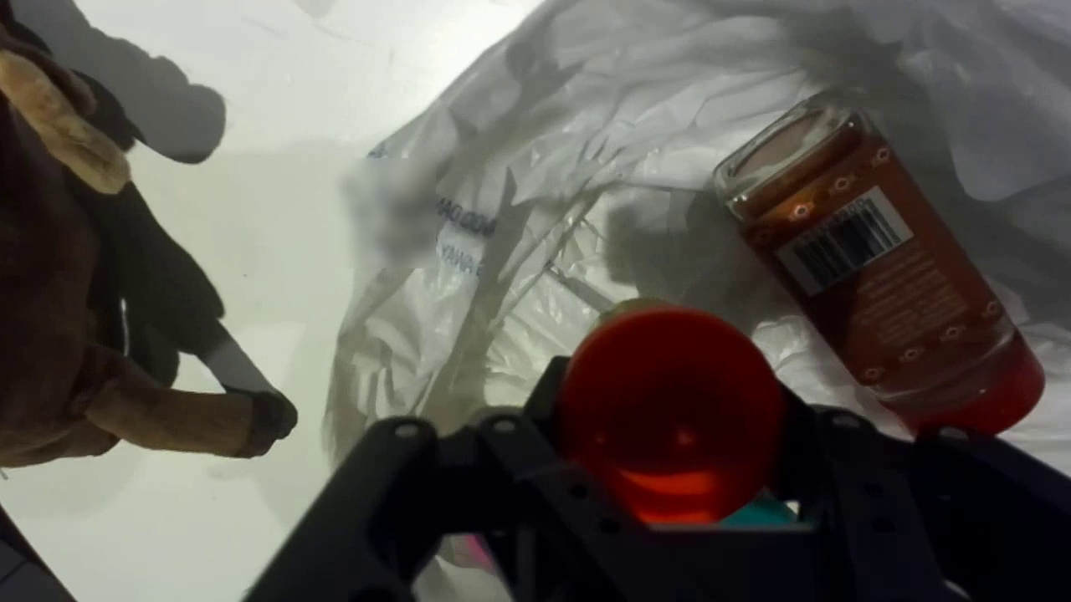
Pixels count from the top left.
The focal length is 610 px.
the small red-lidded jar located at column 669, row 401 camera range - 13.9 cm
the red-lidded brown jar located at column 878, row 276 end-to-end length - 11.1 cm
